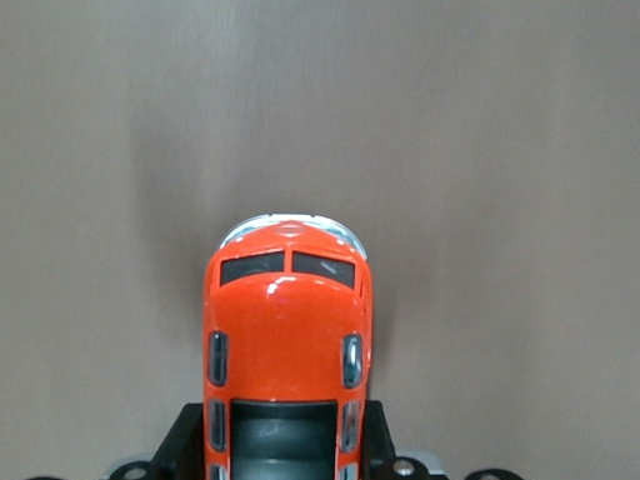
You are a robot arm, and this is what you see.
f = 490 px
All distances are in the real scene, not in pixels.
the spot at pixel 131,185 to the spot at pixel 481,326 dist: 129 mm
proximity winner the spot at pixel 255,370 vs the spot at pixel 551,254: the spot at pixel 255,370
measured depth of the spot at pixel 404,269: 167 mm
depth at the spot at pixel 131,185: 159 mm
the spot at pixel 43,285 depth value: 162 mm
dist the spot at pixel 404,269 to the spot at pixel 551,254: 52 mm
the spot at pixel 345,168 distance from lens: 162 mm
